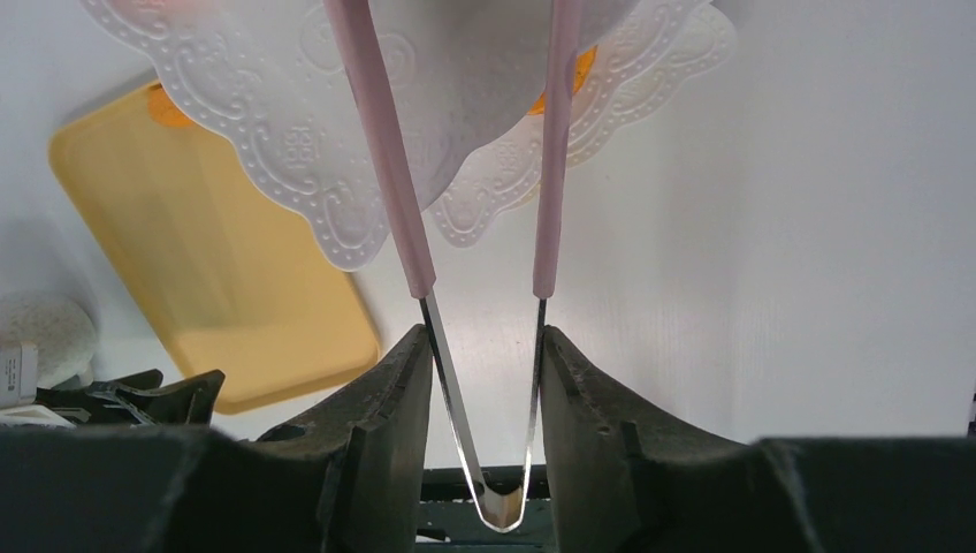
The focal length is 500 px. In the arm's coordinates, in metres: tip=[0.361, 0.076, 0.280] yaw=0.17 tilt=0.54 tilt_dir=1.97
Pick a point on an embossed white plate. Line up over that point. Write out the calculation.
Embossed white plate: at (242, 52)
Where the gripper would land: (533, 177)
Gap right in the picture ≈ -0.079 m
Gap up in the picture ≈ 0.078 m
Picture right, in the arm's axes = (cos(yaw), sin(yaw)) = (cos(0.17), sin(0.17)) = (0.986, 0.169)
Picture up, in the arm's axes = (-sin(yaw), cos(yaw)) = (-0.169, 0.986)
Move = gap right * picture right + gap up * picture up = -0.079 * (0.986, 0.169) + 0.078 * (-0.169, 0.986) = (-0.091, 0.064) m
Target = tip + move = (0.361, 0.076) + (-0.091, 0.064) = (0.270, 0.140) m
Length of the move = sqrt((-0.091)^2 + 0.064^2) = 0.111 m
Already lined up (within 0.02 m)? 0.111 >= 0.02, so no
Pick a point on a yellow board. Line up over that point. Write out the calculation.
Yellow board: at (252, 310)
Where the gripper would land: (533, 177)
Gap right in the picture ≈ -0.267 m
Gap up in the picture ≈ -0.136 m
Picture right, in the arm's axes = (cos(yaw), sin(yaw)) = (cos(0.17), sin(0.17)) = (0.986, 0.169)
Picture up, in the arm's axes = (-sin(yaw), cos(yaw)) = (-0.169, 0.986)
Move = gap right * picture right + gap up * picture up = -0.267 * (0.986, 0.169) + (-0.136) * (-0.169, 0.986) = (-0.240, -0.179) m
Target = tip + move = (0.361, 0.076) + (-0.240, -0.179) = (0.121, -0.103) m
Length of the move = sqrt((-0.240)^2 + (-0.179)^2) = 0.299 m
Already lined up (within 0.02 m)? 0.299 >= 0.02, so no
